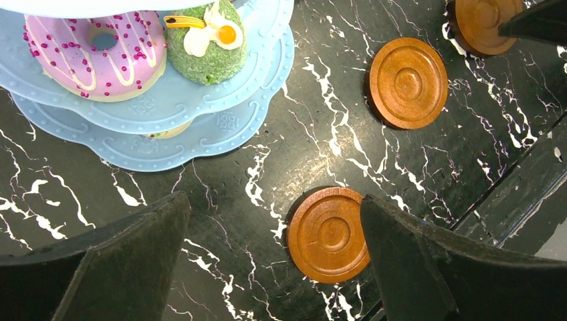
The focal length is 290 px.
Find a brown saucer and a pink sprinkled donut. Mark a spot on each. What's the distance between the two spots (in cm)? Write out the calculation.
Brown saucer: at (325, 237), depth ≈ 33.0 cm
Pink sprinkled donut: at (109, 75), depth ≈ 15.5 cm
Gap across the image ≈ 19.7 cm
Depth gap = 33.0 − 15.5 = 17.5 cm
Straight-line distance = √(gap across the image² + depth gap²) = √(19.7² + 17.5²) = 26.4 cm
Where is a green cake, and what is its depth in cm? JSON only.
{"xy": [207, 69], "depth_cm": 18.4}
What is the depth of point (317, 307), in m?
0.33
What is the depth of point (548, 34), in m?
0.30
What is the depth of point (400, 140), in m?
0.35
